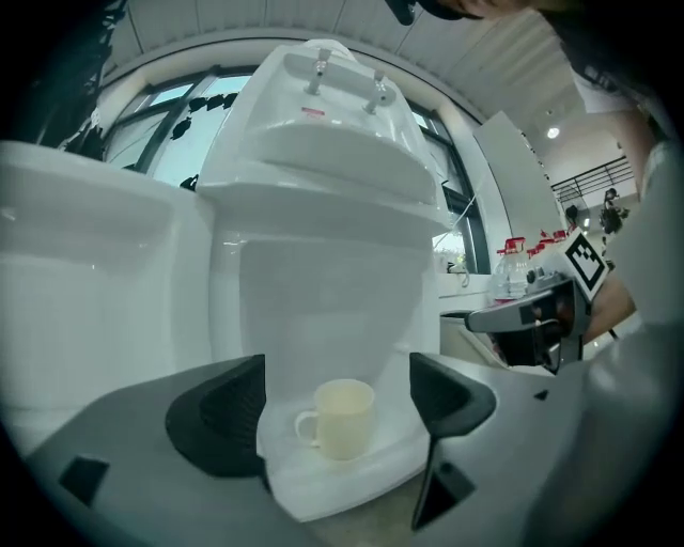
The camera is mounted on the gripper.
> How far does the spot at column 242, row 300 lie from the point of view of this shot?
About 13.7cm from the camera.
> How far does the spot at column 236, row 373 lie from the point of view of this shot?
About 5.3cm from the camera.
> How far does the spot at column 332, row 177 lie from the point of view of this shot?
About 12.5cm from the camera.
> How far does the spot at column 305, row 208 lie from the point of view of this shot?
About 13.6cm from the camera.
> How far does the spot at column 269, row 256 lie from the point of view of this shot?
About 15.2cm from the camera.
> How far does the spot at column 331, row 240 lie from the point of view of this shot?
About 16.8cm from the camera.
> Checking: how far is the spot at column 475, row 206 from my camera right now?
Estimated at 111.3cm.
> how far the spot at column 331, row 240 from the spot at column 475, row 206
Straight line: 161.8cm.
